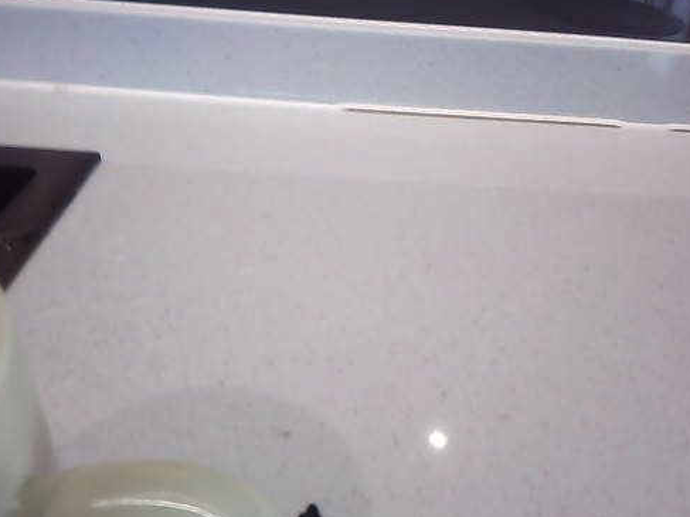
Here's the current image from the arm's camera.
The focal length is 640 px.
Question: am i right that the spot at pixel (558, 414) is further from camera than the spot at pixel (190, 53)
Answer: No

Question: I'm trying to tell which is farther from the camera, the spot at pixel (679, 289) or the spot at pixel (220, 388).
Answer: The spot at pixel (679, 289)

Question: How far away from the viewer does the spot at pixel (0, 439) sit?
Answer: 8.4 centimetres

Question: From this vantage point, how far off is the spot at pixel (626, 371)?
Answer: 24.0 centimetres

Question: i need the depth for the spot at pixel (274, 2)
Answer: 43.5 centimetres

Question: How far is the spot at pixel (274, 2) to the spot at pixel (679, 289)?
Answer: 30.5 centimetres

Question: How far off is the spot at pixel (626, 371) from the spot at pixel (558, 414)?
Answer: 4.0 centimetres

